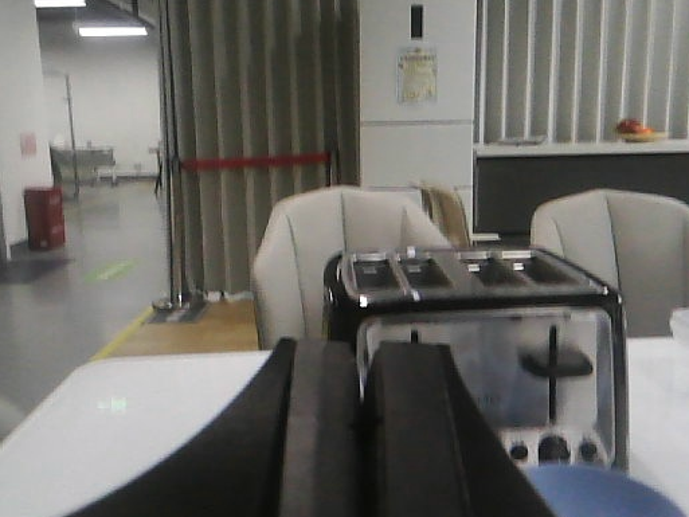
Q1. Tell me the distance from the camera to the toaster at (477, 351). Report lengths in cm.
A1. It's 54.1 cm away.

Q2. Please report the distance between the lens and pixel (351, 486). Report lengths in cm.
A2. Roughly 8.1 cm.

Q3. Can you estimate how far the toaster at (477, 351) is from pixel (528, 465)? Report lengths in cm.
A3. They're about 10.6 cm apart.

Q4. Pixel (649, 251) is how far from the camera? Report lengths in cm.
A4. Around 141.9 cm.

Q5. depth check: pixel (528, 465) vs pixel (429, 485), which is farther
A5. The more distant is pixel (528, 465).

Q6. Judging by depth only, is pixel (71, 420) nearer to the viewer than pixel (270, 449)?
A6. no

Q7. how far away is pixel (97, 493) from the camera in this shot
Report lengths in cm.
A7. 59.8 cm.

